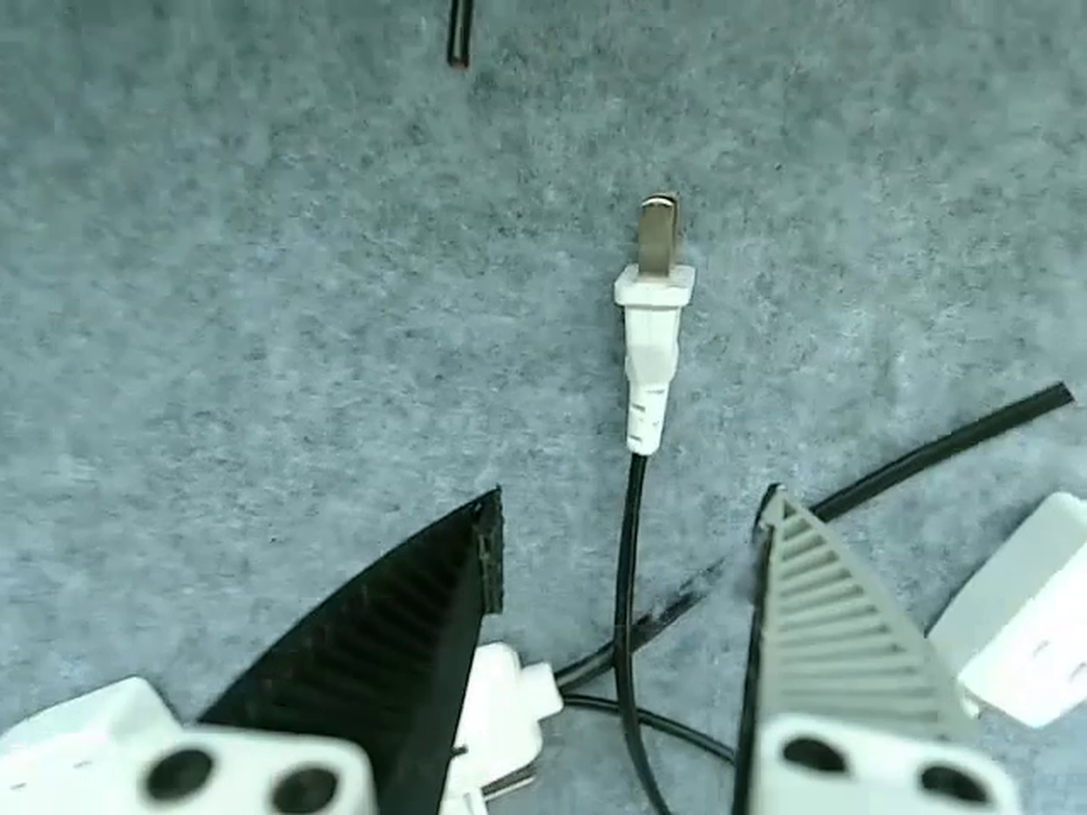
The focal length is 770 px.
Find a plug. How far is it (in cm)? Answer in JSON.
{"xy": [654, 287], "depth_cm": 15.6}
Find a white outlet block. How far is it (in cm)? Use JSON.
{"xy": [1009, 637], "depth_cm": 16.9}
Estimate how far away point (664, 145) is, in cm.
15.7
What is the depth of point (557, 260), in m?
0.163
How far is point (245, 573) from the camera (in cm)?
18.6
